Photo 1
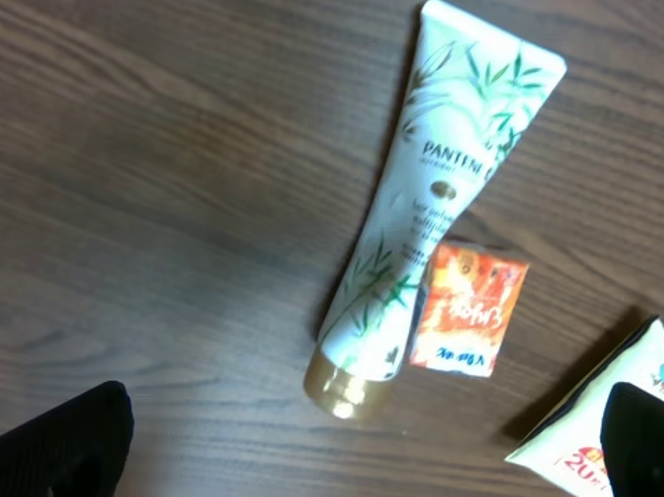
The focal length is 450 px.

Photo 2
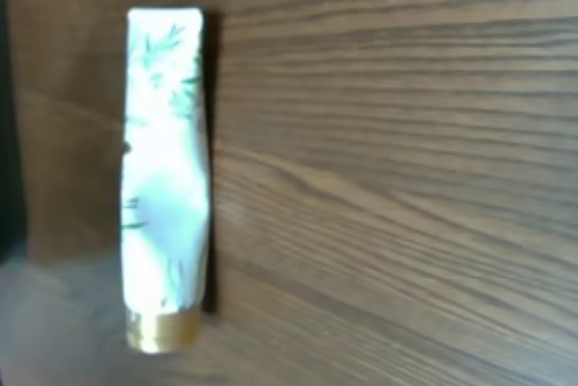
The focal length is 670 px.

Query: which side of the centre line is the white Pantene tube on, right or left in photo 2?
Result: left
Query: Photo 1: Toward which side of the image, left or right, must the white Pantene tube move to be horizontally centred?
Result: left
